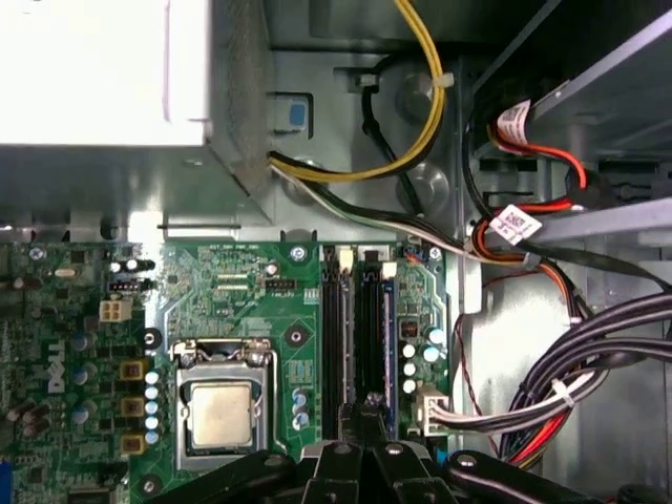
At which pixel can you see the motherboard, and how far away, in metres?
(232, 285), 0.217 metres

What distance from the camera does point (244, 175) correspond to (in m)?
0.121

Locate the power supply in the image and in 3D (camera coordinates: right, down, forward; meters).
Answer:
(106, 74), at (-0.042, -0.034, 0.076)

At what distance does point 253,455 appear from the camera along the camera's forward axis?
103 millimetres

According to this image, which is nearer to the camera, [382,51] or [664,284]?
[664,284]

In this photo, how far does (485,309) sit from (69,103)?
22.3cm

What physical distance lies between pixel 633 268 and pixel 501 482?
11.6 centimetres

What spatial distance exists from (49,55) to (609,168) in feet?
0.875

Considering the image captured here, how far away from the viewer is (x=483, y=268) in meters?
0.238

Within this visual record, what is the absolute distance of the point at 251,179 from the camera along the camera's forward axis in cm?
13.7

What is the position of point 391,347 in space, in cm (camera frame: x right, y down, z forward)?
(2.8, 4.4, 20.3)

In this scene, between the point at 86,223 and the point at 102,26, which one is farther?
the point at 86,223

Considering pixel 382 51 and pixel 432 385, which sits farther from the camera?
pixel 382 51

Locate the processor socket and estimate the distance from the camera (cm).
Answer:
(223, 413), 20.9 cm

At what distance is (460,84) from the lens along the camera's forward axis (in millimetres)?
234

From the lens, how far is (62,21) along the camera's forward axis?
7.6 centimetres

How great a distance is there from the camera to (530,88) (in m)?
0.164

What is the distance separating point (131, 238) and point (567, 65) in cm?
21.2

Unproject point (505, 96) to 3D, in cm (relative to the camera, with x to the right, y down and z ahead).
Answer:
(7.0, -6.6, 16.8)

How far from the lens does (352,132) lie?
0.768ft
